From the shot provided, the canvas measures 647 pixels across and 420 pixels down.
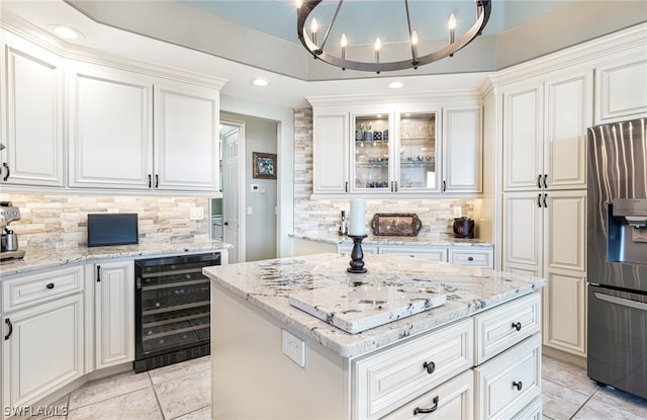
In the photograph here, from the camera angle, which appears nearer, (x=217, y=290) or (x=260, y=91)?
(x=217, y=290)

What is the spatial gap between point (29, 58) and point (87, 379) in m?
2.25

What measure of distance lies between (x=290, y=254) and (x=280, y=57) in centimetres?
220

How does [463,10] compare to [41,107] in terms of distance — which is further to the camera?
[463,10]

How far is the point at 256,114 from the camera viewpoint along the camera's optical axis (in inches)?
146

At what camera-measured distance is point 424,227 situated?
378 centimetres

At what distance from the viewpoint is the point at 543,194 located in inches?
107

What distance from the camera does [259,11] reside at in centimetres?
291

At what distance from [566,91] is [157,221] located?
369cm

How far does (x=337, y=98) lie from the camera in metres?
3.57

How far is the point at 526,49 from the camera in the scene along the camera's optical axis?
9.02ft

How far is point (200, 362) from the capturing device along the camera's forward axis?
263 cm

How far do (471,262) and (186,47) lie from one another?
10.2 feet

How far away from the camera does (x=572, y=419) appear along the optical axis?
1.95 m

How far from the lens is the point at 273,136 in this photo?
4.89 m

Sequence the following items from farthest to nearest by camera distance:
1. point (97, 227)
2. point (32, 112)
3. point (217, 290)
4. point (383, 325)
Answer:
point (97, 227)
point (32, 112)
point (217, 290)
point (383, 325)

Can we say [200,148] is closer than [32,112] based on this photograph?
No

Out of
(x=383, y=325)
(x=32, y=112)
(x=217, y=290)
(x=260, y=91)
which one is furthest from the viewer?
(x=260, y=91)

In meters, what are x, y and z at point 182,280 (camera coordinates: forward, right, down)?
(2.60, -1.14, 0.57)

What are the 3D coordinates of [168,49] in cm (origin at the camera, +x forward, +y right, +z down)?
(245, -118, -123)

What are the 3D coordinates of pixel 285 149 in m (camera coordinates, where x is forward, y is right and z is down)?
(3.94, -0.47, -0.74)

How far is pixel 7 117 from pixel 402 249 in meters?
3.16

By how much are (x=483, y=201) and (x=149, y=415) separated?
3.36m
